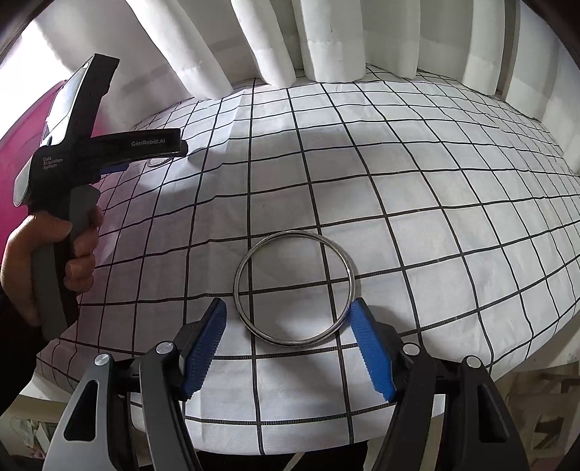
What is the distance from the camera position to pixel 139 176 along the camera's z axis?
22.6 centimetres

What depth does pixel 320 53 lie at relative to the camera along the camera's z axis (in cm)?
22.8

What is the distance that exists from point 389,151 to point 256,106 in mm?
172

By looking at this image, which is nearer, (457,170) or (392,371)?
(392,371)

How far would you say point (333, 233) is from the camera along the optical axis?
148 mm

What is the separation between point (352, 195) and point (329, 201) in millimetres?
18

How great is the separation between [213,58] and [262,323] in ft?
1.087

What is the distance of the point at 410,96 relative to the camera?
0.235m

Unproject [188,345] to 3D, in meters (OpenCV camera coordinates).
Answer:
(-0.038, 0.040, 0.073)

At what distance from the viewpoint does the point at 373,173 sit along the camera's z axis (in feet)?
0.556

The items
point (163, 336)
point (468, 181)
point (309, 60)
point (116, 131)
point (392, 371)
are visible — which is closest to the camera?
point (392, 371)

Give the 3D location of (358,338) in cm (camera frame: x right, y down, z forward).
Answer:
(3.2, 4.7, 9.6)

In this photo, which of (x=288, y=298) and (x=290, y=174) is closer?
(x=288, y=298)

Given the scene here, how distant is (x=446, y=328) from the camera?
10.3 centimetres

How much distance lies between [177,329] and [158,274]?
4.7 cm

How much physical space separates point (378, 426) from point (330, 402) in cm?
3.2

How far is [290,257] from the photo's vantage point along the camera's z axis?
0.144 metres

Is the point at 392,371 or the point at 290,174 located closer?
the point at 392,371

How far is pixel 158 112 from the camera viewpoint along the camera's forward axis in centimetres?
33.3

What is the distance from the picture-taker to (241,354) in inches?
4.51

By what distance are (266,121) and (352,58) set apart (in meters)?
0.149

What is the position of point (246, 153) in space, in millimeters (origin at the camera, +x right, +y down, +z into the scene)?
(-40, -76, 203)

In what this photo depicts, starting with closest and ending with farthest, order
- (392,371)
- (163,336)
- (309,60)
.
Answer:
(392,371), (163,336), (309,60)
